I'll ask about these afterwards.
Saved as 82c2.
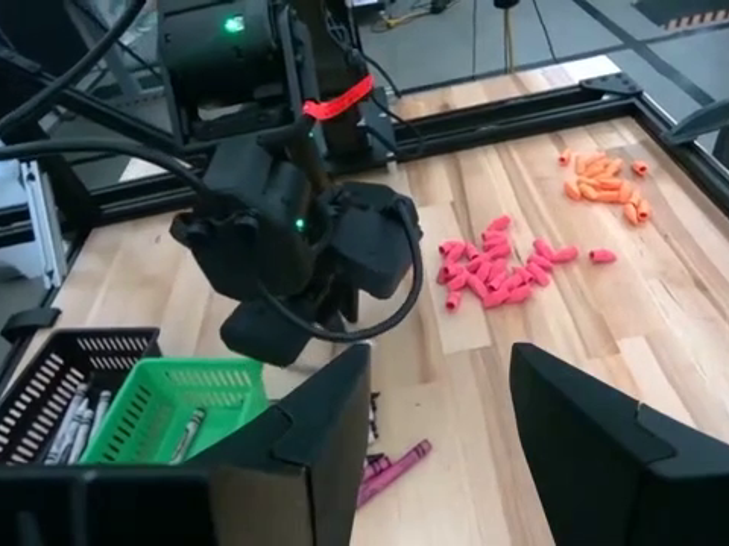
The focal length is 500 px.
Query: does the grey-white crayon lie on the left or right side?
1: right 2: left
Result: 2: left
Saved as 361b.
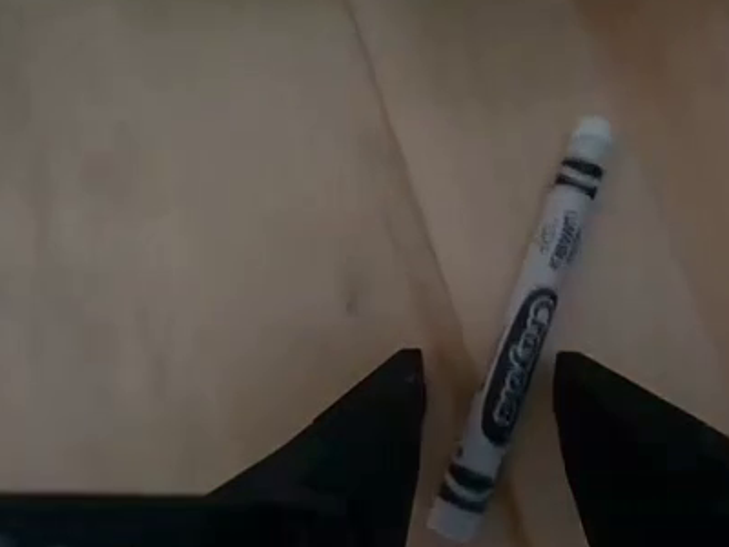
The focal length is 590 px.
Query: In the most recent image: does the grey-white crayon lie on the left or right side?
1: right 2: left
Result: 1: right
